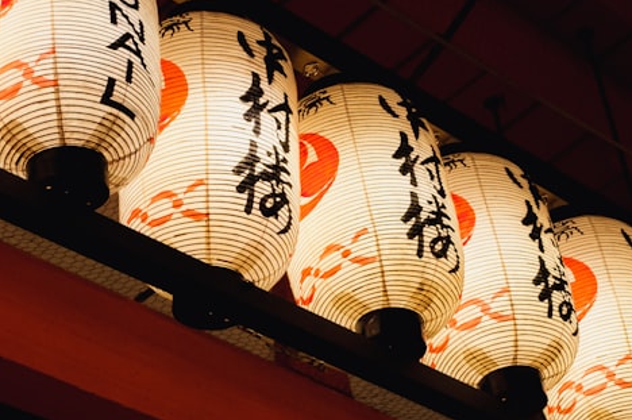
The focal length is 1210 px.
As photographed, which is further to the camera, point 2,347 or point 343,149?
point 2,347

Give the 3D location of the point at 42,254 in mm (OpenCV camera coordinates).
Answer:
(-935, 153, 4223)

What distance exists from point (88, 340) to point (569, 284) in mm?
1601

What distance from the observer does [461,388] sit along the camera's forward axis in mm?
2889

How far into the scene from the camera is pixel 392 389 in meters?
2.80

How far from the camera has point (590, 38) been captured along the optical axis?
17.1 feet

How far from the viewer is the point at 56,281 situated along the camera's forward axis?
13.1ft

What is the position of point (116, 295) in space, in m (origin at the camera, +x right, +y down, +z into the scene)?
(-0.67, 0.29, 4.14)

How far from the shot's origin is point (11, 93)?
239cm

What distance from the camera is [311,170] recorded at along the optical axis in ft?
9.81

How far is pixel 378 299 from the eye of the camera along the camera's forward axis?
9.05 feet

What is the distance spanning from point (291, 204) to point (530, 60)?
105 inches

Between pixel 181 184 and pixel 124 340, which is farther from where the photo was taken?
pixel 124 340

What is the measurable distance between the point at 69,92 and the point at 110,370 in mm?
1730

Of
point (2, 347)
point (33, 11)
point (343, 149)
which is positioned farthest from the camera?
point (2, 347)

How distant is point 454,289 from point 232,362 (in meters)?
1.63

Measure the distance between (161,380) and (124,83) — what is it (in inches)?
72.4

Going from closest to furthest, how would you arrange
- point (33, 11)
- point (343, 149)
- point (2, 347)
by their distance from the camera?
1. point (33, 11)
2. point (343, 149)
3. point (2, 347)

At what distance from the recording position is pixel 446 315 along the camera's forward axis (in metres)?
2.82

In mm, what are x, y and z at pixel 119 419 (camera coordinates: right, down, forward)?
(-624, 667, 3913)

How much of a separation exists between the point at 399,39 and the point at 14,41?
2.67 meters

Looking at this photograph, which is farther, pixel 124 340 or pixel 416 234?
pixel 124 340

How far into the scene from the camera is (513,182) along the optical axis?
3.32 m
